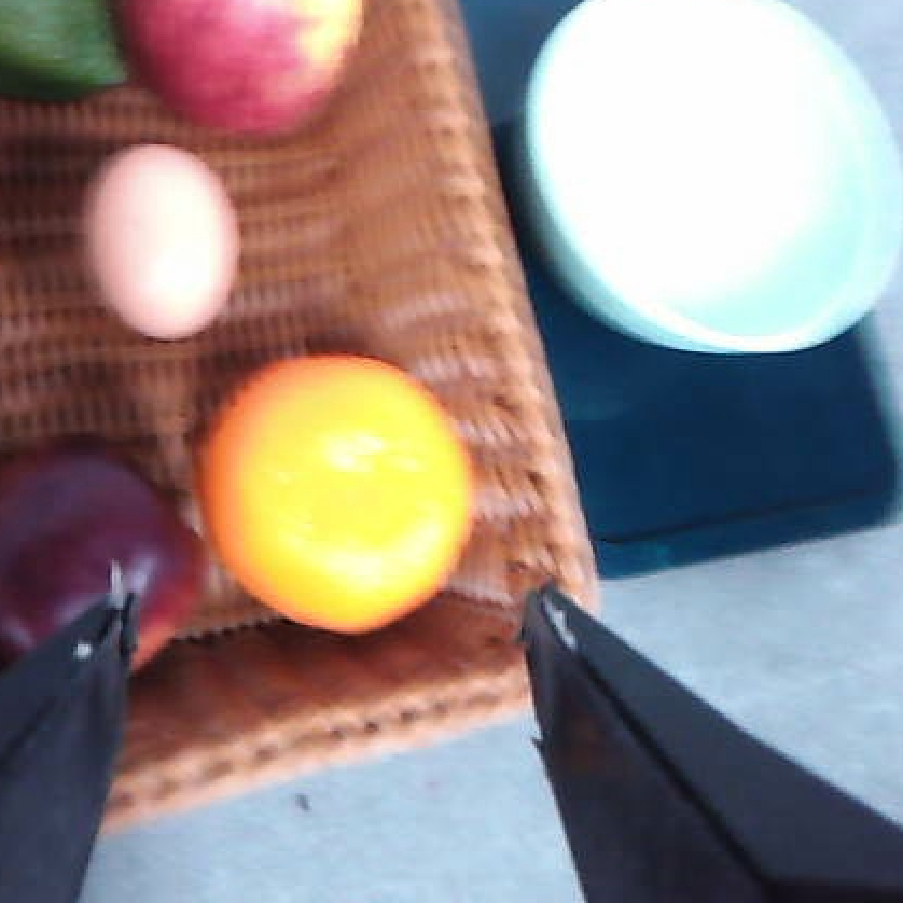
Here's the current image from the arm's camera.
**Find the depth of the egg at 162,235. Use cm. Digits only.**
28.3

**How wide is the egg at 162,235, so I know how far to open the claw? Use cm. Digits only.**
4.5

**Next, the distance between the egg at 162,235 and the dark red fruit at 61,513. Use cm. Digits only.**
8.8

